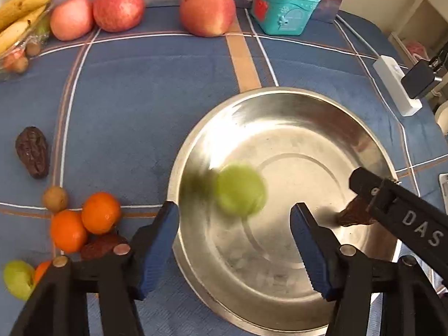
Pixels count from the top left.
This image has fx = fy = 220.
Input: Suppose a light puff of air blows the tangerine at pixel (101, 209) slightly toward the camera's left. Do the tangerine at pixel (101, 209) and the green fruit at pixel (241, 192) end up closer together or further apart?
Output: further apart
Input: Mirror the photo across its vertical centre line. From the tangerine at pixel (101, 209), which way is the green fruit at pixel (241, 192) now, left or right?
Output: left
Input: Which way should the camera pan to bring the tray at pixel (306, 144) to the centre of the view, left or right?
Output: right
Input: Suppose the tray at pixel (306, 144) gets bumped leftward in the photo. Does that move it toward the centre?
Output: yes
